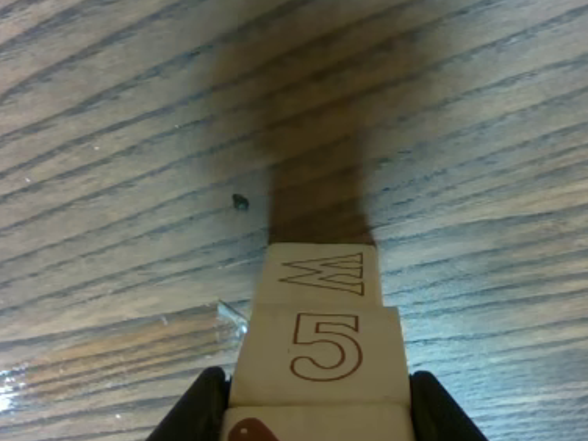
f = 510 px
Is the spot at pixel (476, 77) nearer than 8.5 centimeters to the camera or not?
no
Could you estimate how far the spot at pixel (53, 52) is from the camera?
approximately 12.4 centimeters
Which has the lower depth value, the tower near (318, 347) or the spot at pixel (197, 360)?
the tower near (318, 347)
